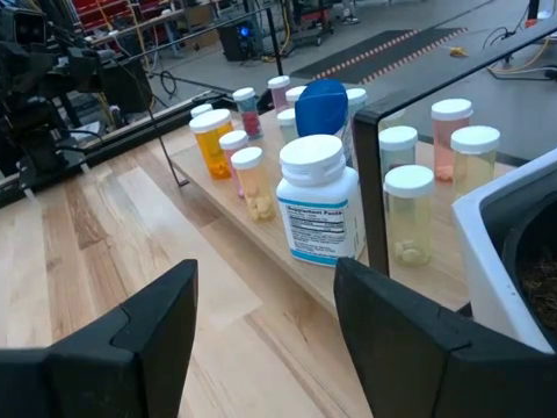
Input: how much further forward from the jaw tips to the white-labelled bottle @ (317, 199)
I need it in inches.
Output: 4.9 inches
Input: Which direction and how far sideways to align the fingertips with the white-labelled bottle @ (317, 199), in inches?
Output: Right by 1.6 inches
